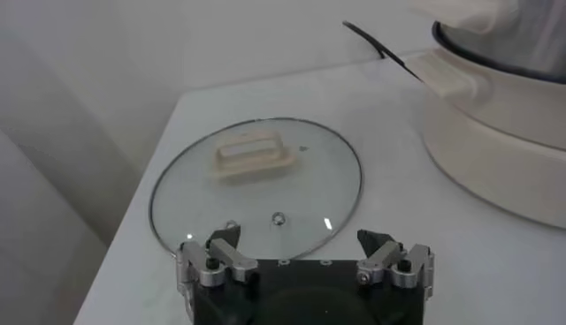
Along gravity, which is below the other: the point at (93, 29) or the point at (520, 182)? Of the point at (93, 29) and the point at (520, 182), the point at (520, 182) is lower.
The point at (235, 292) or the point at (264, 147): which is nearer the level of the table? Of the point at (235, 292) and the point at (264, 147), the point at (264, 147) is lower.
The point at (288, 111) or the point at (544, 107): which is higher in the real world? The one that's higher is the point at (544, 107).
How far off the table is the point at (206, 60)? Relative to the table, the height of the point at (206, 60) is 6.0 cm.
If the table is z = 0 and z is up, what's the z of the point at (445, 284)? Measured up from the table, the point at (445, 284) is at 0.0 cm.
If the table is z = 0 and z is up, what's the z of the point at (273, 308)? Measured up from the table, the point at (273, 308) is at 15.4 cm.
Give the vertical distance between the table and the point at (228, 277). Measured up from the table, the point at (228, 277) is at 14.8 cm.
